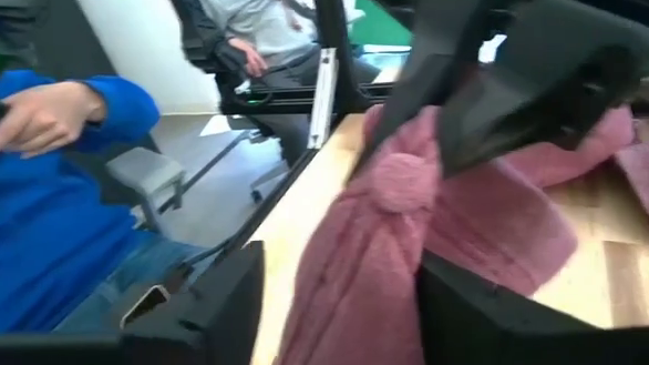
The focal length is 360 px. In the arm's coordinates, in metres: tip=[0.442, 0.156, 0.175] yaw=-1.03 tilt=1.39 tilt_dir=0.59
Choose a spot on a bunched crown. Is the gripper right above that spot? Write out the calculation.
Bunched crown: pixel (350, 270)
Going straight down, the gripper lands at: (335, 252)
Offset right in the image ≈ 0.005 m
Offset up in the image ≈ -0.017 m
Image right, in the arm's axes = (cos(yaw), sin(yaw)) = (cos(-1.03), sin(-1.03)) = (0.515, -0.857)
Image up, in the arm's axes = (-sin(yaw), cos(yaw)) = (0.857, 0.515)
Move = offset right × image right + offset up × image up = 0.005 × (0.515, -0.857) + (-0.017) × (0.857, 0.515) = (-0.012, -0.013) m
New position = tip + move = (0.442, 0.156) + (-0.012, -0.013) = (0.430, 0.143) m
Length of the move = √((-0.012)² + (-0.013)²) = 0.018 m
Lined up (within 0.02 m)? 0.018 < 0.02, so yes
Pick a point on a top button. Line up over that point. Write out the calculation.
Top button: pixel (394, 185)
Going straight down, the gripper lands at: (335, 252)
Offset right in the image ≈ 0.020 m
Offset up in the image ≈ -0.004 m
Image right, in the arm's axes = (cos(yaw), sin(yaw)) = (cos(-1.03), sin(-1.03)) = (0.515, -0.857)
Image up, in the arm's axes = (-sin(yaw), cos(yaw)) = (0.857, 0.515)
Move = offset right × image right + offset up × image up = 0.020 × (0.515, -0.857) + (-0.004) × (0.857, 0.515) = (0.007, -0.019) m
New position = tip + move = (0.442, 0.156) + (0.007, -0.019) = (0.449, 0.137) m
Length of the move = √(0.007² + (-0.019)²) = 0.02025 m
Lined up already (within 0.02 m)? 0.02025 ≥ 0.02, so no
